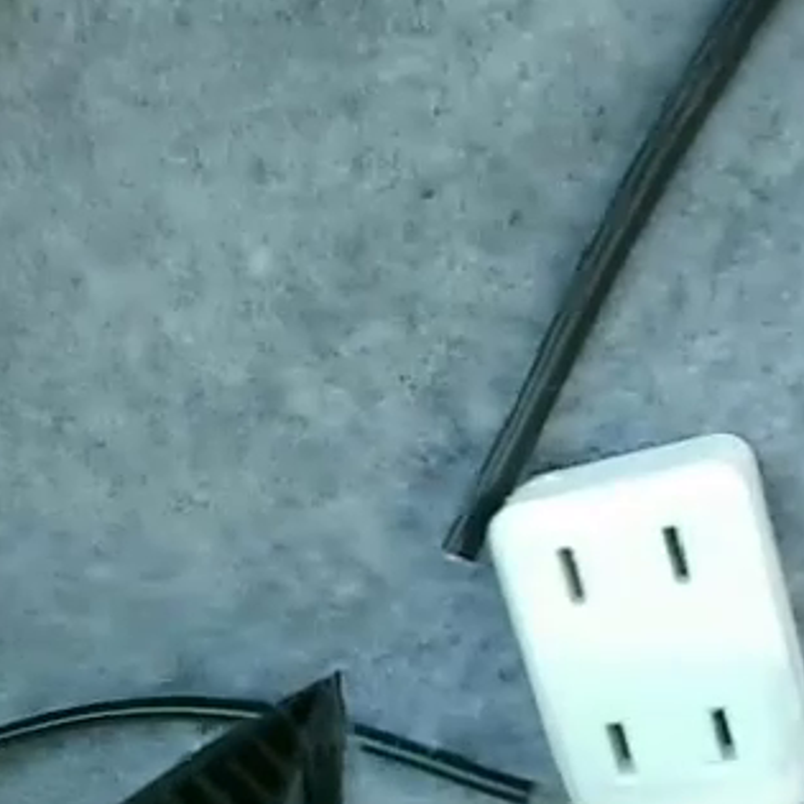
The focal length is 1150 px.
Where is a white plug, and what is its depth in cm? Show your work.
Position in the image: (636, 562)
Opposite edges: (541, 711), (800, 651)
Span in pixels = √((800 − 541)² + (711 − 651)²) = 266 px
Real span ≈ 3.1 cm
Depth = focal length × real span ÷ span in pixels = 1150 × 3.1 ÷ 266 = 13.4 cm
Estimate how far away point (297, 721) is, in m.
0.12
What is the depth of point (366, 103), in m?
0.14
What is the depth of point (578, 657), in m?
0.14
